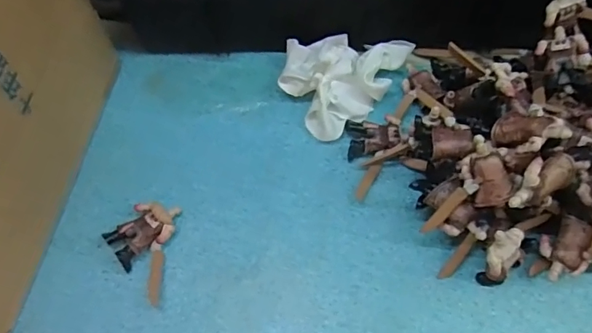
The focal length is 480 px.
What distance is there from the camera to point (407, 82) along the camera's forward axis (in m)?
0.43

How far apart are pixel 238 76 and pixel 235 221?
148mm

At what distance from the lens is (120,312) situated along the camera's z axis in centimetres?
35.9

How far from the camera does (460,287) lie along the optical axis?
359 millimetres

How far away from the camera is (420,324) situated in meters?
0.35

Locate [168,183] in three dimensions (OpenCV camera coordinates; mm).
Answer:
(-108, 15, 409)

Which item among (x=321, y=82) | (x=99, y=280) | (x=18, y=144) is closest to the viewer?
(x=18, y=144)

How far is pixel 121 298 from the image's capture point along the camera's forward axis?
1.203ft

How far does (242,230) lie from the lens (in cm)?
38.8

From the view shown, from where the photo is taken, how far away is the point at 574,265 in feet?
1.10

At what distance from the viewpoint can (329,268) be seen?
36.9cm

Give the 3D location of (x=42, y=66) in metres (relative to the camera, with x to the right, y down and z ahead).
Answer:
(-0.180, -0.071, 0.343)

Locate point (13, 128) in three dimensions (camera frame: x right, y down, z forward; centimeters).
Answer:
(-18.8, -2.5, 32.3)

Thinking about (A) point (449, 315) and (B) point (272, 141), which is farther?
(B) point (272, 141)

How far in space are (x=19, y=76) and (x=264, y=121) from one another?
0.19 meters

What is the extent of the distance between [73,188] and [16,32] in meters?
0.14

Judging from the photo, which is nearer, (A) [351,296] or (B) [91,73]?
(A) [351,296]

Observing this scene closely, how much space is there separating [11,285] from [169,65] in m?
0.23

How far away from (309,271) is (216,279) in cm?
7.2

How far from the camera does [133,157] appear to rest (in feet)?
1.38

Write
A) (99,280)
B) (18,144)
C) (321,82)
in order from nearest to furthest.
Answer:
(18,144) → (99,280) → (321,82)

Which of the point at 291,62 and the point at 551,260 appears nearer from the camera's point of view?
the point at 551,260

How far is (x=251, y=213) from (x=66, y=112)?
0.17 metres
